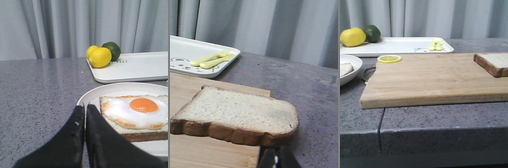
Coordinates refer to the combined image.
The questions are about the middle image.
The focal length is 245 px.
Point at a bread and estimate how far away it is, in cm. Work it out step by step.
Position in the image: (238, 115)
Edge pixels: (181, 108), (297, 126)
Size in the image = sqrt((297 - 181)^2 + (126 - 108)^2) = 117 px
Real size: about 13.5 cm
Distance = focal length * real size / size in the image = 245 * 13.5 / 117 = 28.3 cm
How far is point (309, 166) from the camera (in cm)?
27.8
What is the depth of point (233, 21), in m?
0.777
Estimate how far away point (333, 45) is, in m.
0.752
